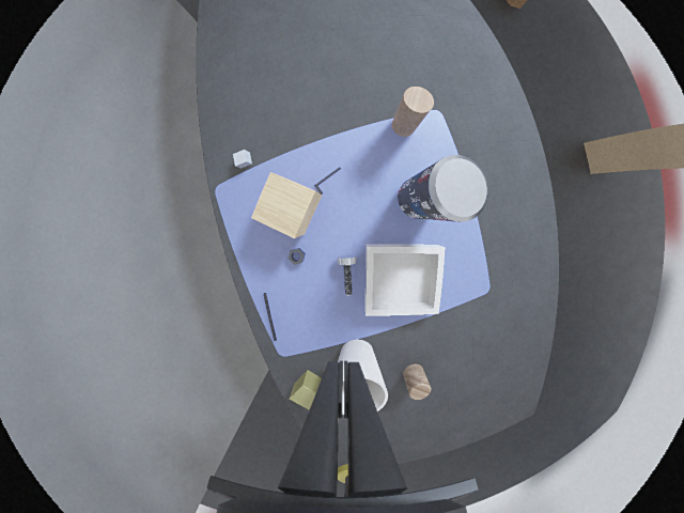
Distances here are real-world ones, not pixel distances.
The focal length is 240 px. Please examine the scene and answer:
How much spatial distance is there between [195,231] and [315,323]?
0.64 metres

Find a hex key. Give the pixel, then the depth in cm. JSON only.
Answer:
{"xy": [325, 179], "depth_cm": 28.6}

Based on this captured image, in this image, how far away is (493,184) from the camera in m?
0.28

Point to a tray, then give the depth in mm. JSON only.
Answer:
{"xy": [403, 279], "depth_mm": 304}

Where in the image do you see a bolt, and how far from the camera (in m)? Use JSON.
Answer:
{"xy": [347, 271], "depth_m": 0.292}

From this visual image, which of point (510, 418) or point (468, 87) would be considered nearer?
point (468, 87)

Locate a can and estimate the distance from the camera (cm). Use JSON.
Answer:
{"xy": [446, 191], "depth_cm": 15.7}

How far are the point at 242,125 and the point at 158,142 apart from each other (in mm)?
553

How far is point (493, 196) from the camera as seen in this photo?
28.1cm

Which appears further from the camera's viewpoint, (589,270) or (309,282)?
(589,270)

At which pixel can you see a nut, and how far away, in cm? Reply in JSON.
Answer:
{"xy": [292, 258], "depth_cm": 30.2}

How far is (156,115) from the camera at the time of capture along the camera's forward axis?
514 mm

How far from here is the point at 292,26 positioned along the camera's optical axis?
244mm

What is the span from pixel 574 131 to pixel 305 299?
6.939 feet

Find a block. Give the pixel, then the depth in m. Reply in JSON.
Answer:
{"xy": [285, 205], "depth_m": 0.243}

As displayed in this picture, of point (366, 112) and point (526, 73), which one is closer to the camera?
point (366, 112)

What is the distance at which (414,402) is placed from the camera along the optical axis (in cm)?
34.5

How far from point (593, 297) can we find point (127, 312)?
274.7 centimetres

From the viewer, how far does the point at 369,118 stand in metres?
0.27

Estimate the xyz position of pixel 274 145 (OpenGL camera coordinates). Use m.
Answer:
(-0.091, 0.149, -0.284)

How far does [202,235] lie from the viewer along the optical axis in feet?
2.45

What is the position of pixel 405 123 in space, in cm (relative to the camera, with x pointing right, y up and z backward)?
(7.2, 15.1, -23.2)

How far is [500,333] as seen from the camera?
0.32m
